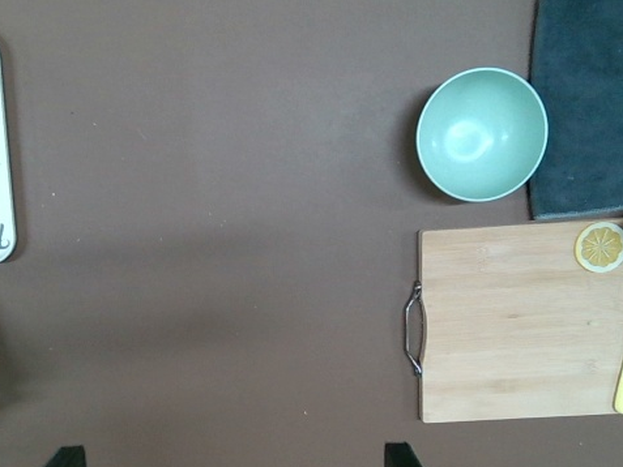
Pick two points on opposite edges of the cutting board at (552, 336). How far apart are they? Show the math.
Real span ~ 23.5 cm
Edges: (547, 223), (556, 416)
Apparent span = sqrt((556 - 547)**2 + (416 - 223)**2) = 193 px
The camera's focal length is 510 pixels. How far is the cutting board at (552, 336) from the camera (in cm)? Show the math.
Distance = focal length * real span / apparent span = 510 * 23.5 / 193 = 62.1 cm
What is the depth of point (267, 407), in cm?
62.5
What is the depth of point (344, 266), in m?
0.59
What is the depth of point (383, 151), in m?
0.57
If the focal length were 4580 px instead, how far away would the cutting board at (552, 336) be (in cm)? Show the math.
Distance = focal length * real span / apparent span = 4580 * 23.5 / 193 = 557.7 cm
